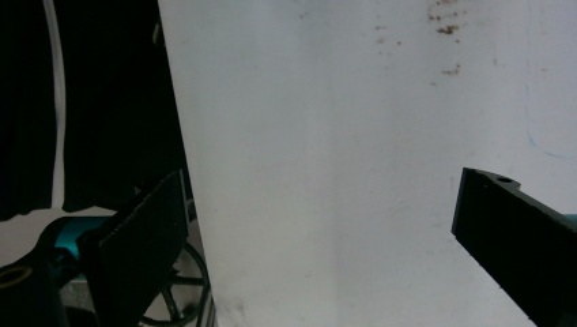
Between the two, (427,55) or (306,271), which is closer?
(427,55)

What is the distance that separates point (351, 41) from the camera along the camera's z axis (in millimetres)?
246

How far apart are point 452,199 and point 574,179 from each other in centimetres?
10.2

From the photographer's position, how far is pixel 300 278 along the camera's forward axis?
0.288 metres

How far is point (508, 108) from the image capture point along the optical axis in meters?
0.247

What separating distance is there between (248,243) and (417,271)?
0.163 m

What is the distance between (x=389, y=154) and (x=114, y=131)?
0.292 m

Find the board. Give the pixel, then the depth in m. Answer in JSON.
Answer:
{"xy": [340, 136], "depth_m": 0.261}

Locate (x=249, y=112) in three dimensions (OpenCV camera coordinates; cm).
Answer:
(-3.4, -4.5, 26.3)

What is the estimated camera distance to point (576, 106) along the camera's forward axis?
9.57 inches

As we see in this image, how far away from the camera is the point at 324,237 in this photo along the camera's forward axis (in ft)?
0.915

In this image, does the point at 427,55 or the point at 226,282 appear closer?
the point at 427,55

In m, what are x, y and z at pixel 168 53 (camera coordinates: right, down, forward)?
(-0.106, -0.096, 0.260)

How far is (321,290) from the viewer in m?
0.289

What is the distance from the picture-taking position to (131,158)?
343 mm

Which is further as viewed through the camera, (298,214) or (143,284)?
(298,214)

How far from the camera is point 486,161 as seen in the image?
0.256 m

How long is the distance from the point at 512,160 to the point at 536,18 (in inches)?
4.49
